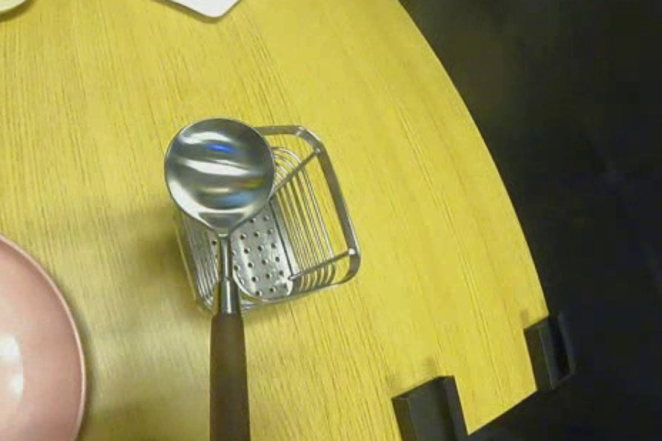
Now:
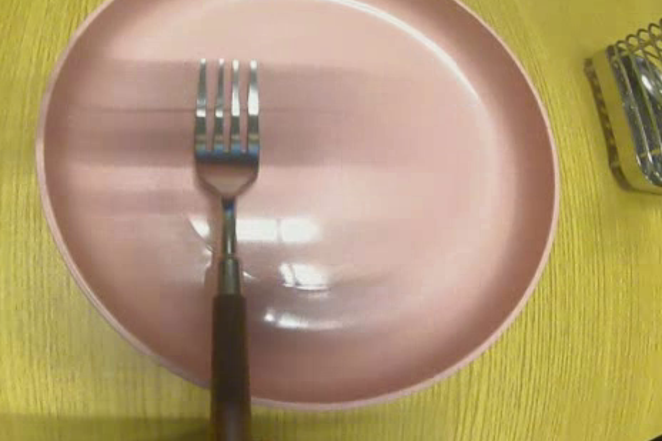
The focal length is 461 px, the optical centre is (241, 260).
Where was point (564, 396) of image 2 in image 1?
out of view
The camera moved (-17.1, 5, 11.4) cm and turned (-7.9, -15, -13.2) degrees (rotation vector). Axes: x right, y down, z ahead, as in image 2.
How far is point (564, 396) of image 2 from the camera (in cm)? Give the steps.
Match in image 1: out of view, so can't triangulate
Depth by eye ≈ 18.5 cm
